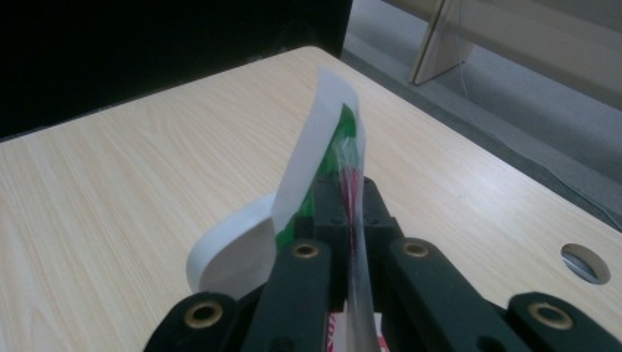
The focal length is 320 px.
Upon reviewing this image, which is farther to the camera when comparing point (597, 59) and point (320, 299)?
point (597, 59)

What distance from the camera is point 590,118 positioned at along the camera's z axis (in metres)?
1.76

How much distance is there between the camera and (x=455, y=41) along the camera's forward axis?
174.0 centimetres

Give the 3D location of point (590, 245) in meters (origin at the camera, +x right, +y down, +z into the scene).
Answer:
(0.325, 0.081, 0.368)

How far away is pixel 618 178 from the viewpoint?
1.45 metres

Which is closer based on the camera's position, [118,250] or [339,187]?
[339,187]

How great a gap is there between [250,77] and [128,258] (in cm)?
33.5

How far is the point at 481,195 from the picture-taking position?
402 millimetres

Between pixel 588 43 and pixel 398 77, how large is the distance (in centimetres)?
83.4

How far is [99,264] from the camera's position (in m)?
0.29

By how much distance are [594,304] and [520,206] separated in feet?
0.40

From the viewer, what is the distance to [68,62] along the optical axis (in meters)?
0.73

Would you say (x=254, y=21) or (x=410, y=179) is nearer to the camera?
(x=410, y=179)

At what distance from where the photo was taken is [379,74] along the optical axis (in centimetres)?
182.2

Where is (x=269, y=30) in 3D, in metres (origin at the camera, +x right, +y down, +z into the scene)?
(-0.148, -0.523, 1.141)

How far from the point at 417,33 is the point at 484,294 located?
7.499 ft

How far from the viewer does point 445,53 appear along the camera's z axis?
1.75 metres
